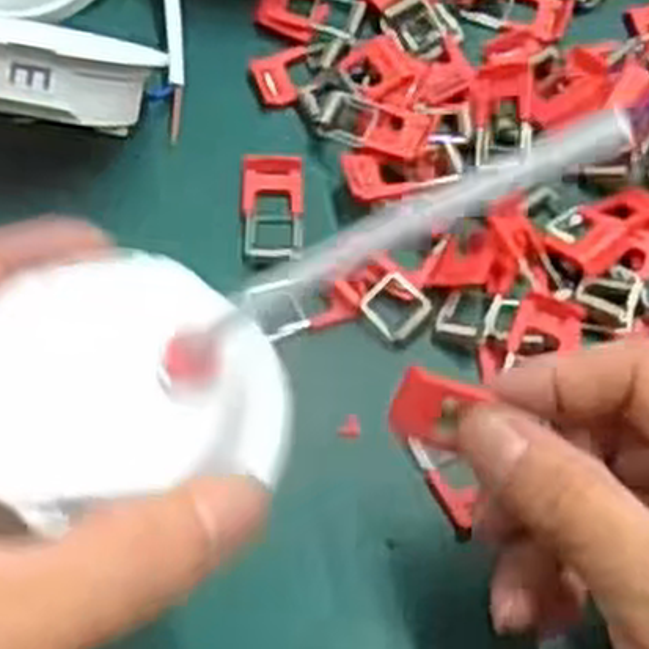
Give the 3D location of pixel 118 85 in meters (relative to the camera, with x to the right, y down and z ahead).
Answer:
(-0.059, -0.069, 0.362)

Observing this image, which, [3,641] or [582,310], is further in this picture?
[582,310]

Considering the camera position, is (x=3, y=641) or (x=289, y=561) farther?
(x=289, y=561)

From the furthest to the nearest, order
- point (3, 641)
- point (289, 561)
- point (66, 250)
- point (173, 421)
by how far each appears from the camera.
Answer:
point (289, 561)
point (66, 250)
point (173, 421)
point (3, 641)

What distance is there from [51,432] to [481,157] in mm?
193

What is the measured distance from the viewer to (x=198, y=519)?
0.232 metres

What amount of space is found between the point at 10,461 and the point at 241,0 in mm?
221

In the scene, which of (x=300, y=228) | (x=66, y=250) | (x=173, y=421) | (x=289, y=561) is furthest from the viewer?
(x=300, y=228)

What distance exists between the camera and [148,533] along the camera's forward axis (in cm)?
22.7

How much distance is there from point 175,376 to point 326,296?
131 mm

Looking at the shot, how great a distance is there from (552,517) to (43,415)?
0.110 m

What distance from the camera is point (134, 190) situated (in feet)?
1.265

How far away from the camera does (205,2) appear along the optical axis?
0.412m

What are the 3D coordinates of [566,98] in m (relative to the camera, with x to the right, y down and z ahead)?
(0.073, -0.069, 0.387)

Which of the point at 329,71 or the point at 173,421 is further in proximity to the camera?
the point at 329,71

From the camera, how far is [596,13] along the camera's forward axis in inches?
16.67

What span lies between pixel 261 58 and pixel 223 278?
80 millimetres

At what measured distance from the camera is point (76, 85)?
13.72 inches

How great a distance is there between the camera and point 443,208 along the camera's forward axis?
0.384 m

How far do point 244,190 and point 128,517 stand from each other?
17.7cm

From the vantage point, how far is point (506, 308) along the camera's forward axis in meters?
0.368

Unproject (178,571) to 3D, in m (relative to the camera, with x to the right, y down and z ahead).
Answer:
(-0.026, 0.045, 0.228)

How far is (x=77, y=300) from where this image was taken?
260 mm
